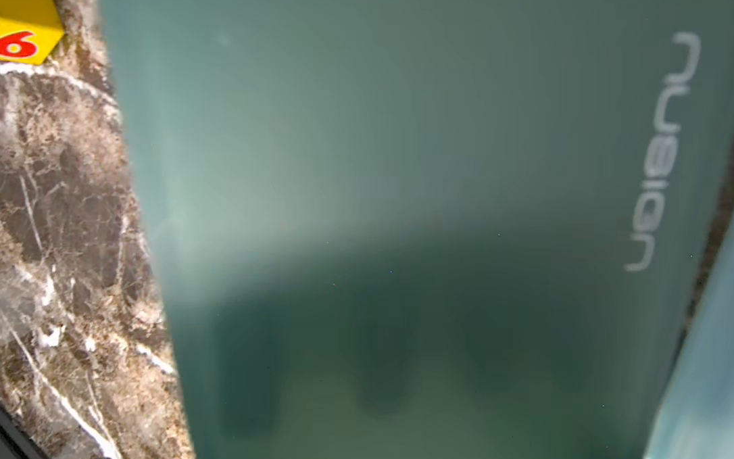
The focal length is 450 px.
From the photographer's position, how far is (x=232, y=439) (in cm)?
6.6

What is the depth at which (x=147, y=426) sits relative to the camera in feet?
0.800

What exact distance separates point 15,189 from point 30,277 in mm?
48

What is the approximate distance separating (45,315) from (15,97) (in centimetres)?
11.5

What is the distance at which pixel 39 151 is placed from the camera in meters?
0.264

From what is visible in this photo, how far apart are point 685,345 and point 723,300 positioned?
0.046ft

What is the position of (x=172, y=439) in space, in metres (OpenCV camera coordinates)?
(-0.091, 0.092, 0.234)

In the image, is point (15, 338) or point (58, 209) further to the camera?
point (15, 338)

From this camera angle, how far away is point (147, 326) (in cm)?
23.2

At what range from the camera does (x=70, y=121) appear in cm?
24.3

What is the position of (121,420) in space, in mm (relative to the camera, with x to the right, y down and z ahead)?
(-125, 91, 255)

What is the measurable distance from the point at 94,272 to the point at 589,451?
0.823 ft

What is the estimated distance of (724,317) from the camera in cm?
10.2

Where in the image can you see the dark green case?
(425, 207)

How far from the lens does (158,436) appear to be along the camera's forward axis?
24.0 cm

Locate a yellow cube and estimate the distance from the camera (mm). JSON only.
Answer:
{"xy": [9, 11], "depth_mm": 220}

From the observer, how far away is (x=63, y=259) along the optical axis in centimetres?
26.5
